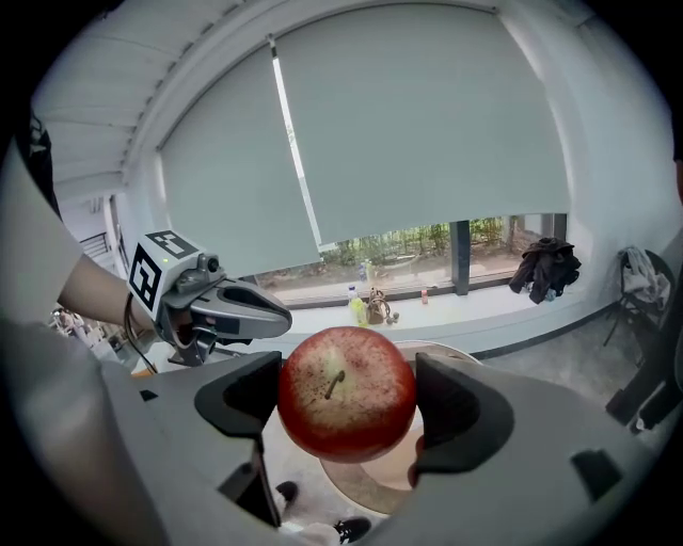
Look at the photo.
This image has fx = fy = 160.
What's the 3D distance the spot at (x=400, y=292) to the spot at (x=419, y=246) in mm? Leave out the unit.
355
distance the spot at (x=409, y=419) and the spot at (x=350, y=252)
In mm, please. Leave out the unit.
1150
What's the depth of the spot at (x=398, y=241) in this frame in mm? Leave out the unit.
1082
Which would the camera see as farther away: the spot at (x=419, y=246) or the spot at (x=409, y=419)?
spot at (x=419, y=246)
